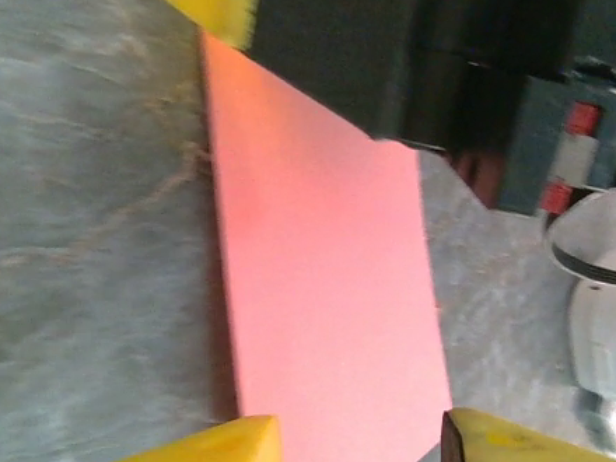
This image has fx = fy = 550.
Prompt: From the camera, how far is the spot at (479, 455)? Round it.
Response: 7 centimetres

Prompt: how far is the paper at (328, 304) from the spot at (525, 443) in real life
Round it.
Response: 11 centimetres

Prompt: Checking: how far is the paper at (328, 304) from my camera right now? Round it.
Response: 18 centimetres

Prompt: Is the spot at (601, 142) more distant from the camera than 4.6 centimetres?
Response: yes

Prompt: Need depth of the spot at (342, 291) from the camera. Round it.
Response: 19 centimetres

